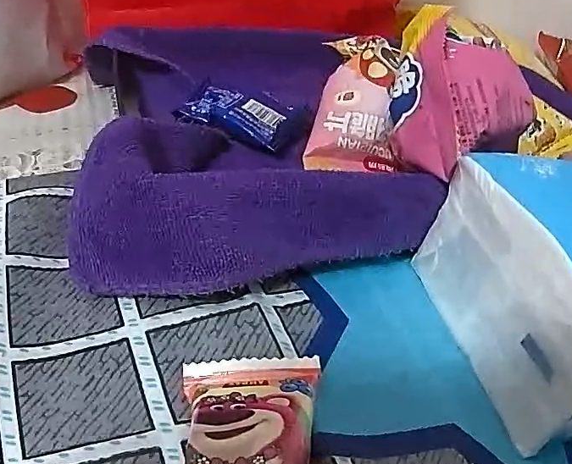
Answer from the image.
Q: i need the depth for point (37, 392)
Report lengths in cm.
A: About 12.9 cm
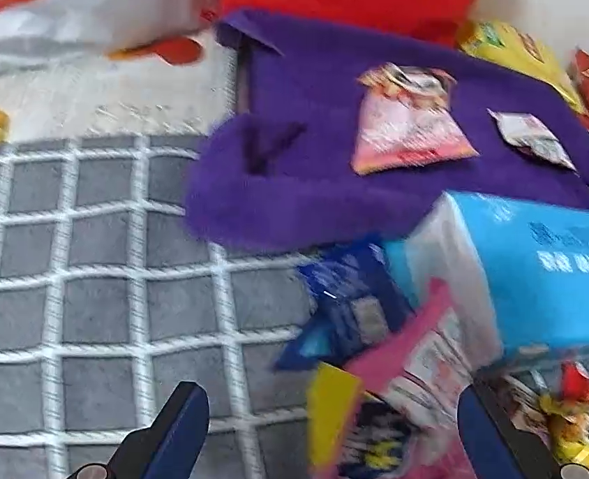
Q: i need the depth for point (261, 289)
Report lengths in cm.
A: About 21.2 cm
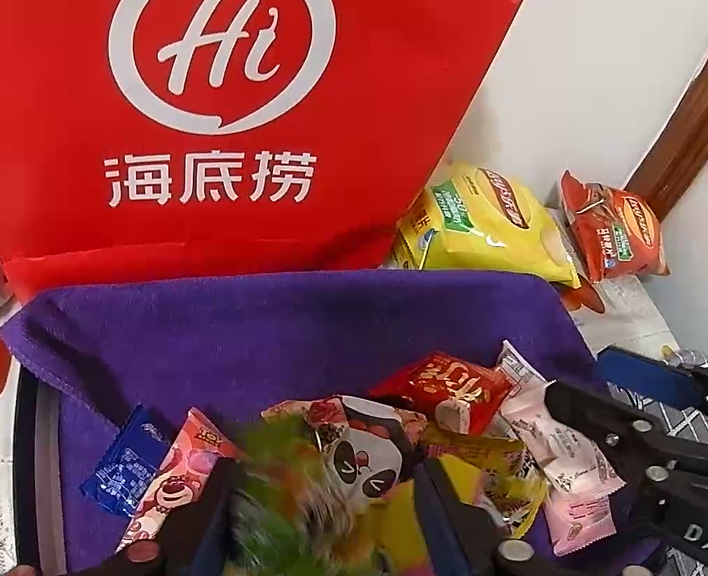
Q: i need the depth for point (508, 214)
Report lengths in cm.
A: About 33.0 cm
